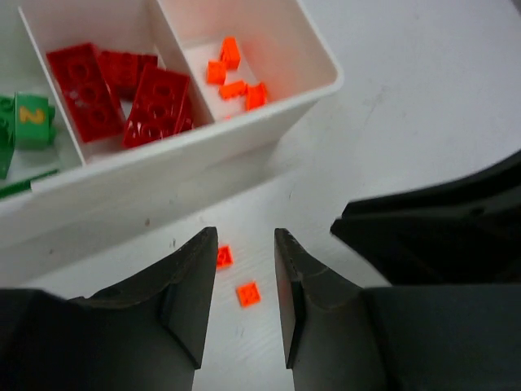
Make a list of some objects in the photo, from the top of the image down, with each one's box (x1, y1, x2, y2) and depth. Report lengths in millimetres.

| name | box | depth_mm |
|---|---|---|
| white divided bin | [0, 0, 344, 247] | 258 |
| small orange cube | [220, 37, 241, 70] | 286 |
| red toy brick | [46, 43, 125, 143] | 230 |
| red toy brick | [99, 51, 158, 100] | 249 |
| small orange cube | [207, 61, 226, 85] | 282 |
| red toy brick | [123, 64, 190, 147] | 221 |
| small orange cube | [219, 81, 247, 99] | 289 |
| small orange cube | [245, 82, 267, 111] | 293 |
| green toy brick | [14, 93, 55, 150] | 216 |
| red toy brick | [181, 96, 194, 133] | 230 |
| green toy brick | [0, 169, 59, 199] | 221 |
| small orange cube | [217, 246, 234, 270] | 251 |
| small orange cube | [236, 282, 261, 308] | 256 |

